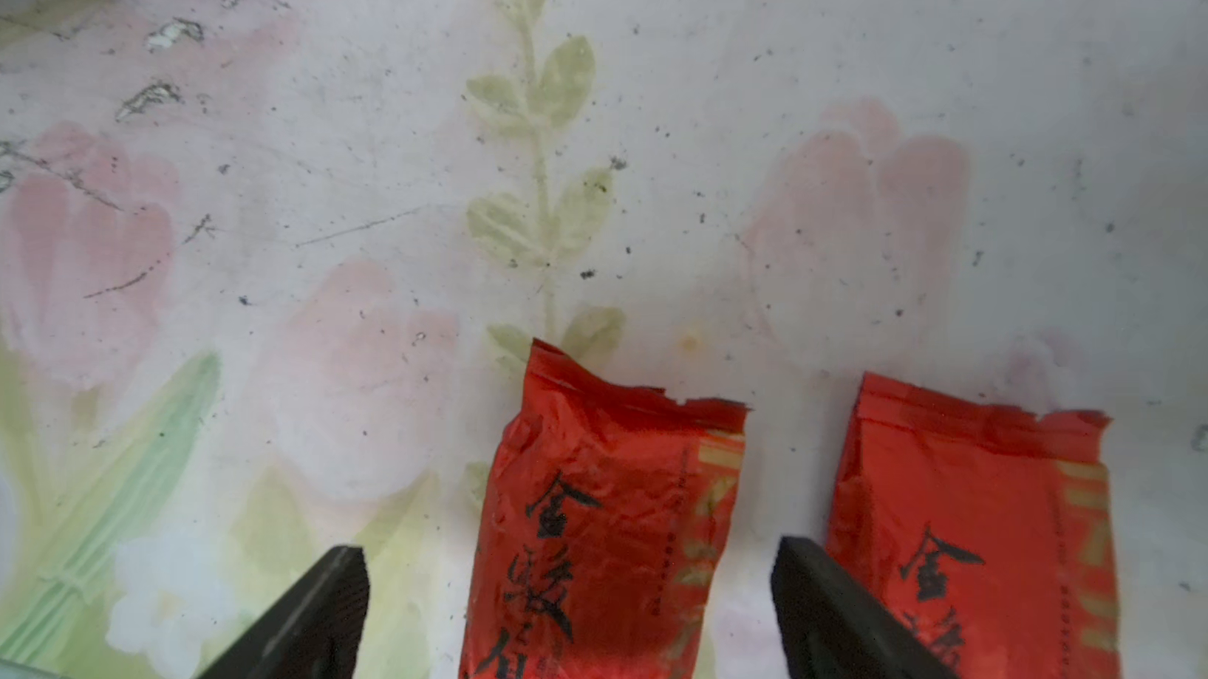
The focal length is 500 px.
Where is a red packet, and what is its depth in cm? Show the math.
Pixel: (613, 478)
Endpoints: (479, 532), (708, 590)
Size in the image = √((708 - 479)² + (590 - 532)²) = 236 px
Actual size ≈ 5.5 cm
Depth = focal length · actual size / size in the image = 500 · 5.5 / 236 = 11.7 cm
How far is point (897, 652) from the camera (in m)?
0.068
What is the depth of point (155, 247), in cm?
14.6
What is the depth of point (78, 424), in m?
0.151
